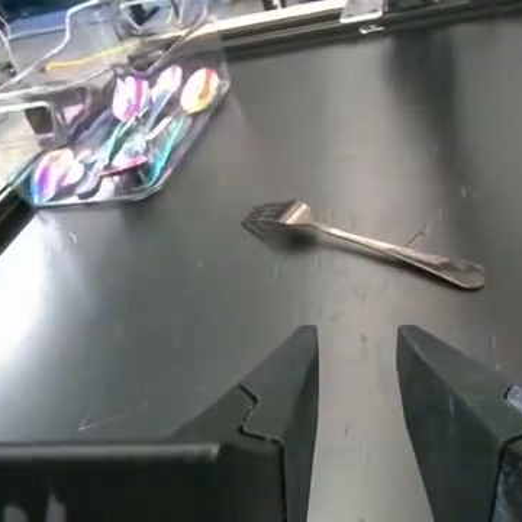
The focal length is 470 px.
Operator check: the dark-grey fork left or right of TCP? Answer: right
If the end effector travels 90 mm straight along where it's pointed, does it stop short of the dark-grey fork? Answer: yes
